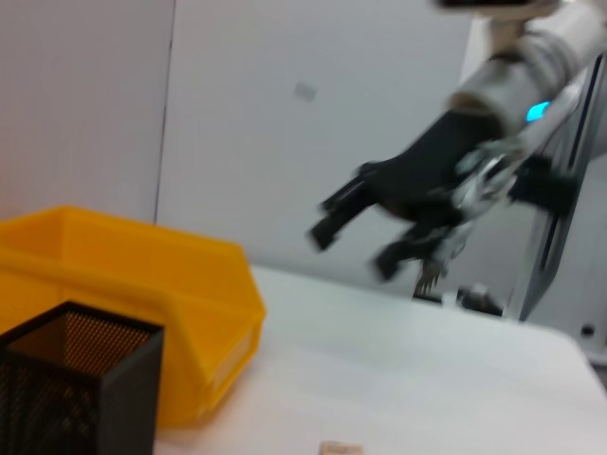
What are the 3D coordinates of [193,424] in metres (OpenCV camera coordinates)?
(-0.081, 0.152, 0.455)

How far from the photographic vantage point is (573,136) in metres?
1.952

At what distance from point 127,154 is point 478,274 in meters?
2.074

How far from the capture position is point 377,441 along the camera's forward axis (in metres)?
0.471

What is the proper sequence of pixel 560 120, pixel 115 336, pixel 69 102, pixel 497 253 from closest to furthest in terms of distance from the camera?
pixel 115 336 < pixel 69 102 < pixel 560 120 < pixel 497 253

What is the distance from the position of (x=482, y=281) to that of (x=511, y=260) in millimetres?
152

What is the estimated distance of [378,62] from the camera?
2.574ft

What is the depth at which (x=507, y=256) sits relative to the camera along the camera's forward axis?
2.497 meters

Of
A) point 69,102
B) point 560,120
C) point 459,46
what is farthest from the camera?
point 560,120

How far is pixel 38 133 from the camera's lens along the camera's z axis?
1.834 ft

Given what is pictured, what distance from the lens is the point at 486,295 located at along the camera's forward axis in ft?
7.229

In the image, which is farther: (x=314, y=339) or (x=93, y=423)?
(x=314, y=339)

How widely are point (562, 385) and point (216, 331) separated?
0.376m

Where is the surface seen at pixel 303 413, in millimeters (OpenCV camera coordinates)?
(5, 156, 492)

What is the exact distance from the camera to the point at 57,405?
0.313 metres

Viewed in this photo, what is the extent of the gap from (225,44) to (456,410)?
22.00 inches

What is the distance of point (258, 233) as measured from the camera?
86.6 cm

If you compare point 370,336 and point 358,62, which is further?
point 358,62

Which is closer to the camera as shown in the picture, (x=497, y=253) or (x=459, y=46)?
(x=459, y=46)

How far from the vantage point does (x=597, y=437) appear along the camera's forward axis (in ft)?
1.742

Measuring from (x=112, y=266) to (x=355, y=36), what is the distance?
17.80 inches

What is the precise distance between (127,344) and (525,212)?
2.332 metres

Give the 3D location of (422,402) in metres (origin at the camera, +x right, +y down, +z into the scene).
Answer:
(0.116, 0.161, 0.540)
